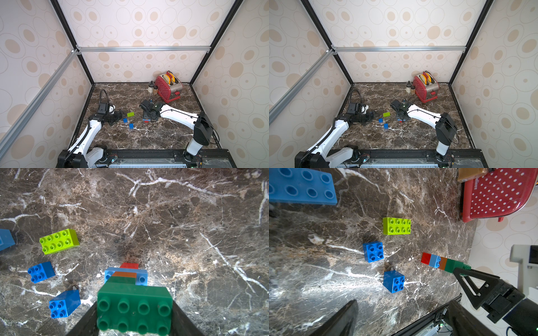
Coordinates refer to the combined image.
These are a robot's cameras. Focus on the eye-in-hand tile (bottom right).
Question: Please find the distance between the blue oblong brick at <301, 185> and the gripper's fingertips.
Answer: about 16.3 centimeters

